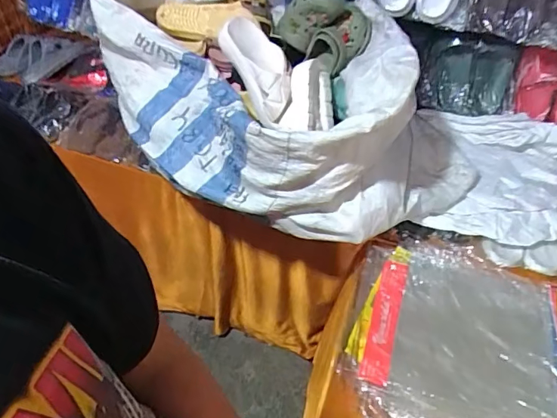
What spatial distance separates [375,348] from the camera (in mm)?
829

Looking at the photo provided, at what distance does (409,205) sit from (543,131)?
0.466m

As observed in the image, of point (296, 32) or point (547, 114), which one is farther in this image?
point (547, 114)

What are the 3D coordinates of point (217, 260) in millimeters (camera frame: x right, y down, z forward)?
(-180, 151, 1330)

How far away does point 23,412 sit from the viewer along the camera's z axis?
0.629 feet

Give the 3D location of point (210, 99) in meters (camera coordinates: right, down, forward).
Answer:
(-0.140, -0.225, 0.936)

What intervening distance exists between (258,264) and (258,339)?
41.8 cm

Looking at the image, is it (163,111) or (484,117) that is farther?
(484,117)

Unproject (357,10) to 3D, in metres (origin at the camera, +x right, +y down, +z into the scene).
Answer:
(0.173, -0.435, 1.001)

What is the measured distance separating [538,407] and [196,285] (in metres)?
0.995

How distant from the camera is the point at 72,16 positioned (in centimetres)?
145.8

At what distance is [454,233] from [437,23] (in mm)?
521

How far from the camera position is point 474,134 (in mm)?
1235

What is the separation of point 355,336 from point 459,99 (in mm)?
739

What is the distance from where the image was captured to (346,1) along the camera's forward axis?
40.28 inches

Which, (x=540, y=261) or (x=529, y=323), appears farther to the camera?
(x=540, y=261)

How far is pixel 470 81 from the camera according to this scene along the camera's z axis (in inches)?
47.95

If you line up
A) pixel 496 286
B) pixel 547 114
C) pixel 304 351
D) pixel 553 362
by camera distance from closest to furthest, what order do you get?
pixel 553 362 → pixel 496 286 → pixel 547 114 → pixel 304 351

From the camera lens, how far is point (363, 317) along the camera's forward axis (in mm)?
886

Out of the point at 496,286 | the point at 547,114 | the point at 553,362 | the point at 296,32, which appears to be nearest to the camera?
the point at 553,362

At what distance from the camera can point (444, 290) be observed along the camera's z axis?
929 mm

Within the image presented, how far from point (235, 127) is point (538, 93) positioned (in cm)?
83.3

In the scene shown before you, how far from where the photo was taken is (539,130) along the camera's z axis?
1.150 meters
